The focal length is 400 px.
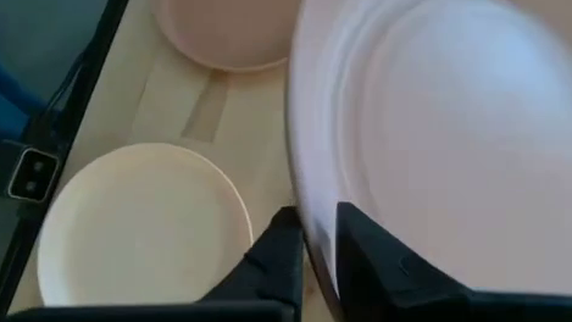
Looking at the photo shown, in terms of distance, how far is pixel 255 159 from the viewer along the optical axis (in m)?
0.369

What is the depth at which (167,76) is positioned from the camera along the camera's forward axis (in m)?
0.392

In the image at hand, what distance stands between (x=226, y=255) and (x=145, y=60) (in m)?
0.212

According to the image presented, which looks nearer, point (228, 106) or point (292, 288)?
point (292, 288)

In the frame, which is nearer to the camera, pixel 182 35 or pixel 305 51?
pixel 305 51

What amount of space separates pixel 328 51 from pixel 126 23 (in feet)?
1.142

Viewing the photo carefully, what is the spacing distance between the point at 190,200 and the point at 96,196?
0.289ft

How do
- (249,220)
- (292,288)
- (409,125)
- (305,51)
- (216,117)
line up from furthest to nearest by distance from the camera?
(216,117)
(249,220)
(409,125)
(305,51)
(292,288)

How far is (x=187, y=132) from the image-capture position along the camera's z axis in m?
0.378

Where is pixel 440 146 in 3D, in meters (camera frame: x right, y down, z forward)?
(0.056, -0.005, 0.143)

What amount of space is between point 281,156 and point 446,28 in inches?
9.03

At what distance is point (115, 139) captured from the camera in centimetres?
38.0

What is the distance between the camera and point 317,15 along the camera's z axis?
0.404ft

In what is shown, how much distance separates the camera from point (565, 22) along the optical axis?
0.556 ft

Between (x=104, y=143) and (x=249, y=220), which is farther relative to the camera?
(x=104, y=143)

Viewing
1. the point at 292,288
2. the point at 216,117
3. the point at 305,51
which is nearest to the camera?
the point at 292,288

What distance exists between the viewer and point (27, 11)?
54.00 inches

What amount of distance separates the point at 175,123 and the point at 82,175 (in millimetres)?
95

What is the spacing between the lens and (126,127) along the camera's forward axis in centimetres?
38.3

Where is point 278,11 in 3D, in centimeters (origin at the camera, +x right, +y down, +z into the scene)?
(-0.8, -15.2, 40.0)

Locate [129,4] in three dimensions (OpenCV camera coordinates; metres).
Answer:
(-0.166, -0.166, 0.411)

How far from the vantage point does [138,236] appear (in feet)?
1.173

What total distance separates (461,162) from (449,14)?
2.35 inches
